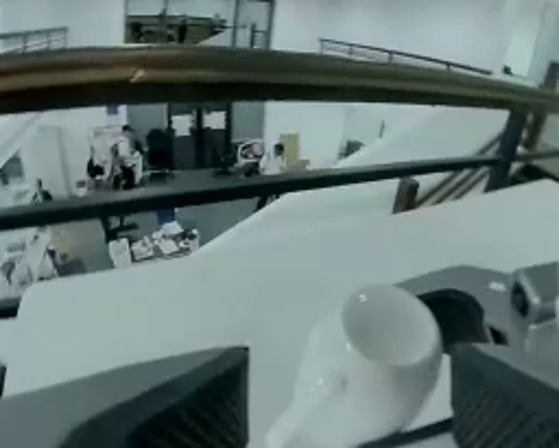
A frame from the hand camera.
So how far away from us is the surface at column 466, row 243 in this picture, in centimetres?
50.4 centimetres.

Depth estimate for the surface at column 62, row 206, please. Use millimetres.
508 millimetres.

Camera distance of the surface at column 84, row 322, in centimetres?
35.2 centimetres.

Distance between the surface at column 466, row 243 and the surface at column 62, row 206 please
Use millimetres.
668 millimetres.

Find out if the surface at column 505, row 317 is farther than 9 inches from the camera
No.

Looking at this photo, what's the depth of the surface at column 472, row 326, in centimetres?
16.8 centimetres.

